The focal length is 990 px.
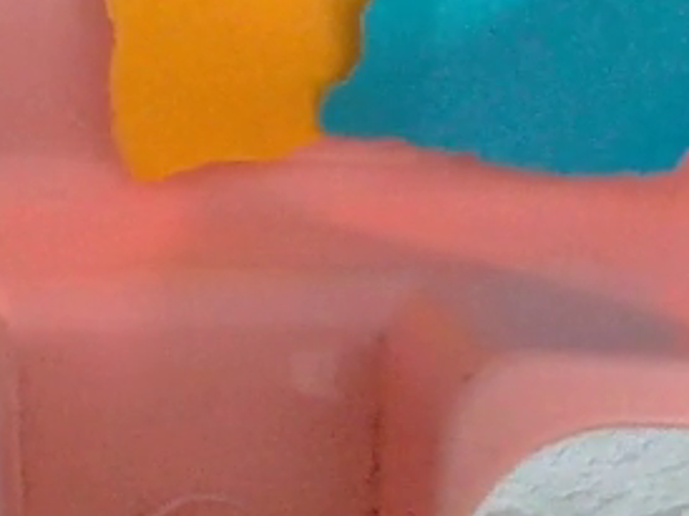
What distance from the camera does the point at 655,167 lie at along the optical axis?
82 mm

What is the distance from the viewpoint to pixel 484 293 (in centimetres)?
6.2

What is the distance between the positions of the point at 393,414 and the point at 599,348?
1.2 cm

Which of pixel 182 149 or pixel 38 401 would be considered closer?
pixel 38 401

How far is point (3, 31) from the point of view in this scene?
7.7 centimetres

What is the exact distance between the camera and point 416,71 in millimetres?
77

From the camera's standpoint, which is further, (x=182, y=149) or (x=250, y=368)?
(x=182, y=149)

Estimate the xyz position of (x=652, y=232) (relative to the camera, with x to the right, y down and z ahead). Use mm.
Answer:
(21, -2, 74)

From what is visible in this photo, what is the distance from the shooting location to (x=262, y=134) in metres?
0.08

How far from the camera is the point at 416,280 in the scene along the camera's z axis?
0.205 feet

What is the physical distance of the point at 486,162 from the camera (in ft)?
0.26

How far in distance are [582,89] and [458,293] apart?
0.03 metres

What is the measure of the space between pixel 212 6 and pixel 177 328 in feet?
0.10

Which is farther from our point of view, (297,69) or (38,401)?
(297,69)

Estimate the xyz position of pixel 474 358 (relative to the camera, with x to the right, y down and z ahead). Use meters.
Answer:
(0.007, 0.005, 0.054)

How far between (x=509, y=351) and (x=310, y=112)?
0.03 meters

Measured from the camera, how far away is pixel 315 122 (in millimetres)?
77

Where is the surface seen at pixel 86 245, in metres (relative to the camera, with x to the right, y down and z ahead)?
(-0.017, -0.001, 0.064)

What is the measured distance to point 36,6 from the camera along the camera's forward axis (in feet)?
0.25

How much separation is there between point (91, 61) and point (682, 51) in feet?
0.15
